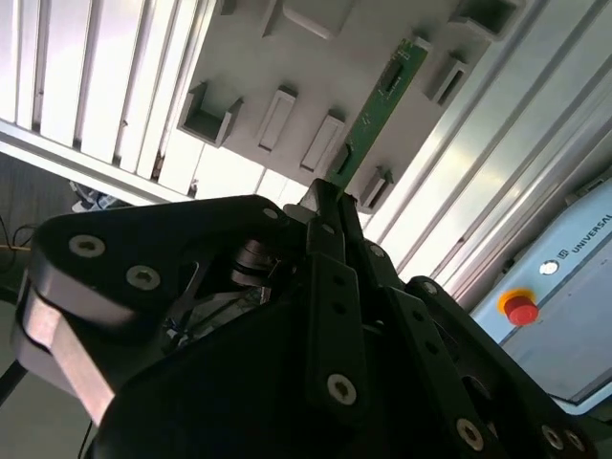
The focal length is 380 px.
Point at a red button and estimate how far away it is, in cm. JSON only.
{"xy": [521, 311], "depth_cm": 36.8}
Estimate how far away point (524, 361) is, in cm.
43.8
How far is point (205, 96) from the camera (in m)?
0.33
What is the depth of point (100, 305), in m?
0.07
